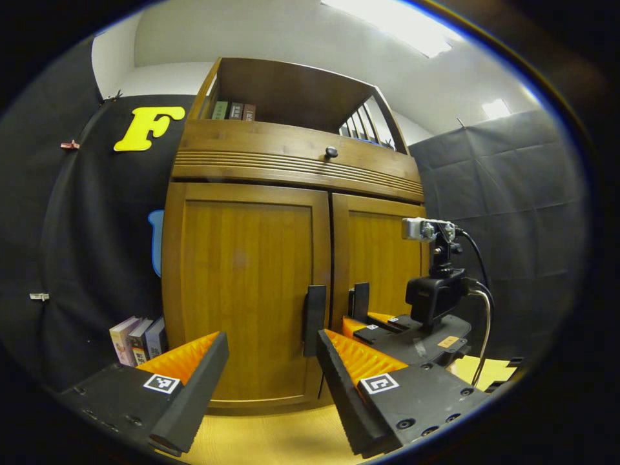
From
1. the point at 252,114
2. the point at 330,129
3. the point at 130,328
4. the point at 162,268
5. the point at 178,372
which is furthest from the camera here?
the point at 330,129

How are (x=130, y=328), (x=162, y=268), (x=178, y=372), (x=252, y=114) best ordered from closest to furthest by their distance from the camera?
(x=178, y=372), (x=162, y=268), (x=130, y=328), (x=252, y=114)

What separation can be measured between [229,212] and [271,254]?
103 millimetres

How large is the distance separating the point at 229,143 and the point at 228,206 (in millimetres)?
141

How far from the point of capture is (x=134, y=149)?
1.780 ft

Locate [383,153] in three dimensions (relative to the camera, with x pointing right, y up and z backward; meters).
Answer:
(0.192, 0.220, -0.459)

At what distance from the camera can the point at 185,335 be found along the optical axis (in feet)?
0.808

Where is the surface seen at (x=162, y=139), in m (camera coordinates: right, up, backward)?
(-0.590, 0.455, -0.615)

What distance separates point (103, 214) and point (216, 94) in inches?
25.61

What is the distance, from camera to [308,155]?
377mm

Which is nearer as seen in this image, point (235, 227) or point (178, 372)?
point (178, 372)

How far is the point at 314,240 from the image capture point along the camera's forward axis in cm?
35.6

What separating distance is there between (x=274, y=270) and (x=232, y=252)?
0.248 feet

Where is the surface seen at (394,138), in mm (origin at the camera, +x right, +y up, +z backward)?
(282, 333, -558)

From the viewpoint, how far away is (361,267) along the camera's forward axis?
390 millimetres

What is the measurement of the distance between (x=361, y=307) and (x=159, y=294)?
2.153 feet

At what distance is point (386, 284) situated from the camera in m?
0.412

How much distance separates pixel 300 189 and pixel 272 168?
6.5 centimetres

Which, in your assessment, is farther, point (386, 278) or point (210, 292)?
point (386, 278)

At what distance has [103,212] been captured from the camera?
1.516 ft

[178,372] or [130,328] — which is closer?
[178,372]

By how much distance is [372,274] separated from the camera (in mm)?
399

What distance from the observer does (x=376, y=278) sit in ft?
1.320
